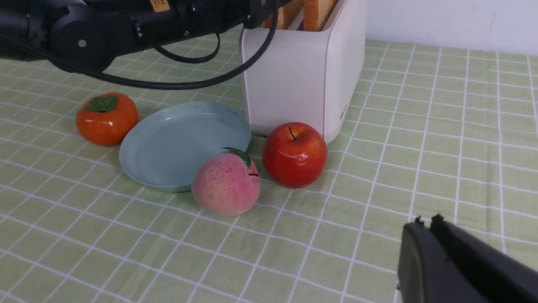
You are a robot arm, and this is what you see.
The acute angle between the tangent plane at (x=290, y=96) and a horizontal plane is 88 deg.
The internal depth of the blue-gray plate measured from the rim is 16 mm.
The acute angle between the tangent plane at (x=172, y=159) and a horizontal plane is 1 deg.
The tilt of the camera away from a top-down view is 49 deg.
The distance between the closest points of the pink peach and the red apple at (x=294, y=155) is 12 mm.
